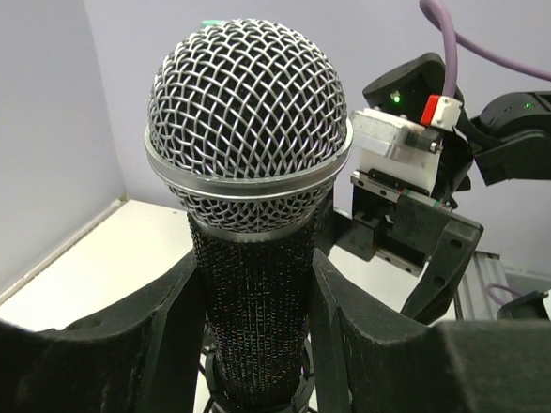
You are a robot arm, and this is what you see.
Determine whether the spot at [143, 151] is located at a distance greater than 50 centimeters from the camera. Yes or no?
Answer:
Yes
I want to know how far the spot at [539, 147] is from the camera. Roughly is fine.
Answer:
Estimated at 28 centimeters.
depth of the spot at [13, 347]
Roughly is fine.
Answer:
About 4 centimeters.
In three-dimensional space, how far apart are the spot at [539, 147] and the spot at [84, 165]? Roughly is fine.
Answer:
approx 76 centimeters
